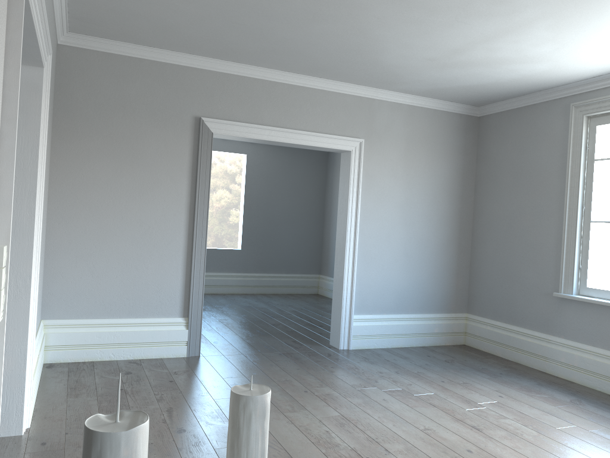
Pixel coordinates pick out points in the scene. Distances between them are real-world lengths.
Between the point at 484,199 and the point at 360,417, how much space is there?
335 cm

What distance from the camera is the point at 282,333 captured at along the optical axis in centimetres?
611

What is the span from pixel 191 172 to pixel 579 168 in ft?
11.7

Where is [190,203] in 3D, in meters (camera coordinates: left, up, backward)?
(1.05, 0.20, -4.86)

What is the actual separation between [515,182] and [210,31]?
348 centimetres

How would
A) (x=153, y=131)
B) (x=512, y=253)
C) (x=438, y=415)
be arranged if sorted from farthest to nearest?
1. (x=512, y=253)
2. (x=153, y=131)
3. (x=438, y=415)

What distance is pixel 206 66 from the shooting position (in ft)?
15.9

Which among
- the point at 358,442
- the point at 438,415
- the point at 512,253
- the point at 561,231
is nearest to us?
the point at 358,442

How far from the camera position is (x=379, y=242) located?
5.67 m

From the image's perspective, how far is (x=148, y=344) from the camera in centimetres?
471

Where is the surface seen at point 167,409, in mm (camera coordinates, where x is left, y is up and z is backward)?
(912, -1218, -3492)

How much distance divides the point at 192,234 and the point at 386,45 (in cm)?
236

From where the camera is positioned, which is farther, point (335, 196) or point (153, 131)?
point (335, 196)

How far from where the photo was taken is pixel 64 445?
9.43 ft

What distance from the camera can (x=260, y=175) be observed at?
30.7 ft

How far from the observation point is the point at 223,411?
139 inches

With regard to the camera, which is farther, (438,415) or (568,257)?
(568,257)

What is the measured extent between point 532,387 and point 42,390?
12.7 ft

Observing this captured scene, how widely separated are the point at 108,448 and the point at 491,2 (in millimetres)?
3660

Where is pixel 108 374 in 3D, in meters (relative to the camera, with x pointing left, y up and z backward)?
(1.55, -1.18, -4.17)

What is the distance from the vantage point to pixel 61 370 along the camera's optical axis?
4205 mm

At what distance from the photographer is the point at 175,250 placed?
4813 millimetres

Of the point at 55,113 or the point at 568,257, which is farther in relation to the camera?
the point at 568,257
